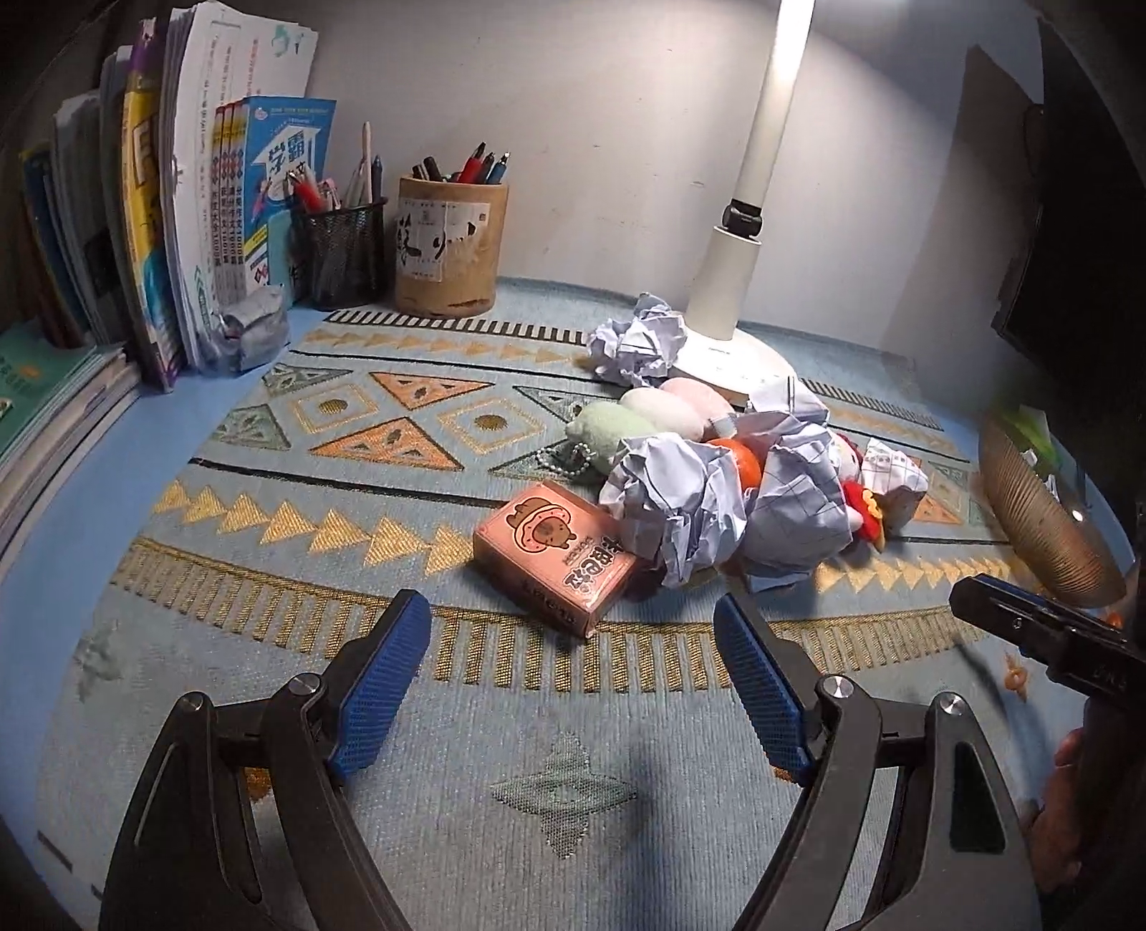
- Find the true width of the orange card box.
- Probably around 5.8 centimetres.
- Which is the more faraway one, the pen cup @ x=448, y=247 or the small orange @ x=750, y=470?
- It would be the pen cup.
